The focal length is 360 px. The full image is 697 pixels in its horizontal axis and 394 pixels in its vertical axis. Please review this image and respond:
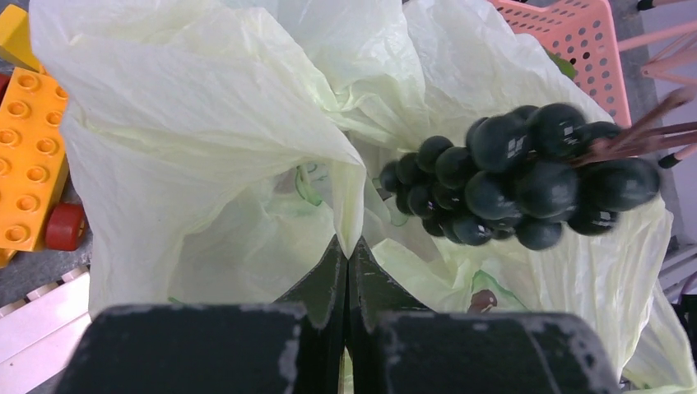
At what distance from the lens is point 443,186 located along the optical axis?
150 millimetres

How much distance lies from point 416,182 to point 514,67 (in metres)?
0.073

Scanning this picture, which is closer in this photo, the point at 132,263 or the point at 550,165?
the point at 550,165

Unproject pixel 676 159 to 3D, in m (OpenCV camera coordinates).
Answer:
(0.538, -0.061, 0.572)

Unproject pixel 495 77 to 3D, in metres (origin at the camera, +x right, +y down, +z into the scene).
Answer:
(0.072, -0.059, 0.174)

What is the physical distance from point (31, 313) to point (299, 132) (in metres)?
0.179

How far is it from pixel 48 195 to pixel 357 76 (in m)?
0.177

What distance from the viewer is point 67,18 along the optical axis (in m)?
0.108

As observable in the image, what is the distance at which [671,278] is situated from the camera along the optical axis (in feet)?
1.842

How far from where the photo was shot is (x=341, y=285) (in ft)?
0.304

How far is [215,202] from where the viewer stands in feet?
0.447

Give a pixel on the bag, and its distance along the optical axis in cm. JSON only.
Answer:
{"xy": [205, 107], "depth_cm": 11.5}

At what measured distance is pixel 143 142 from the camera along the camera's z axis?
0.395ft

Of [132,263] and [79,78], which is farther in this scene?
[132,263]

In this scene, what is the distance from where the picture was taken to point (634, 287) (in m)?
0.157

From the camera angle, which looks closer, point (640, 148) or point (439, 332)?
point (439, 332)

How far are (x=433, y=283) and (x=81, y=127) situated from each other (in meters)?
0.183

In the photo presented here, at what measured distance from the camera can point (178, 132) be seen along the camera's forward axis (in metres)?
0.117
